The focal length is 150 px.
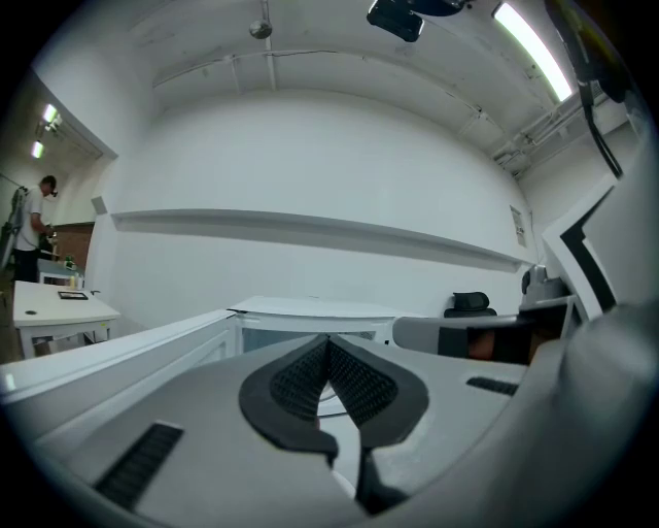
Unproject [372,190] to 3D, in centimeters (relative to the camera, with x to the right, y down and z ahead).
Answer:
(30.3, -50.6, 101.3)

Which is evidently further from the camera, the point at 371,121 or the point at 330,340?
the point at 371,121

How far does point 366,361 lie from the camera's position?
7.3cm

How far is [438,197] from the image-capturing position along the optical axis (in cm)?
109.0

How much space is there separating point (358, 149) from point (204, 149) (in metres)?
1.288

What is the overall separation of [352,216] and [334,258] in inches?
12.27

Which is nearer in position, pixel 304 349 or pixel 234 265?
pixel 304 349

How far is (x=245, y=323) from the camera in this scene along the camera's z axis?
255mm

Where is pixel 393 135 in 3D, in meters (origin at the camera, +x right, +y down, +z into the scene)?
(0.597, -1.169, 1.138)

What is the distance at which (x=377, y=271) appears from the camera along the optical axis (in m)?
1.092

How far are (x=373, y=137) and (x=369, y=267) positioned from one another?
111.3 cm

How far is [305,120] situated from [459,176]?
1573mm

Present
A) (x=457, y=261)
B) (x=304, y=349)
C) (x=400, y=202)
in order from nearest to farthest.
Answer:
(x=304, y=349)
(x=400, y=202)
(x=457, y=261)

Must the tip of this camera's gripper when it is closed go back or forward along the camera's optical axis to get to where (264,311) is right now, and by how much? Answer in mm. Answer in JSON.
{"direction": "forward", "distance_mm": 156}

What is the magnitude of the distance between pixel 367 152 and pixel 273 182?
0.761 metres

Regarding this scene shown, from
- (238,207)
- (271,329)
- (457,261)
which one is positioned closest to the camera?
(271,329)

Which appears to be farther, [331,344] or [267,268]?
[267,268]

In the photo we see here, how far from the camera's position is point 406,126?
46.85 inches

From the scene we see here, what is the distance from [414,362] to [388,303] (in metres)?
1.104

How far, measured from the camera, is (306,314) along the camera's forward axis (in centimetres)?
29.4

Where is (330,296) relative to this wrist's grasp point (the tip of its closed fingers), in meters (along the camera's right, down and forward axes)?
(-0.001, 0.177, 0.926)

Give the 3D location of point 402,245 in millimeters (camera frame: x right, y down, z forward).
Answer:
(567, -128, 1138)

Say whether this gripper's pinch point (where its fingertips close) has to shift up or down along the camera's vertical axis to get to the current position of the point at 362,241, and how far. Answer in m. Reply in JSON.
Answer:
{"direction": "up", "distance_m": 0.203}

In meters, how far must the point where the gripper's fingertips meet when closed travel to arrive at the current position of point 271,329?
0.207

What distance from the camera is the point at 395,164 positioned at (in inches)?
42.50

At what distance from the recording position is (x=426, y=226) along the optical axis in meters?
1.031

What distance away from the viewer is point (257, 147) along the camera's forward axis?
3.165 feet
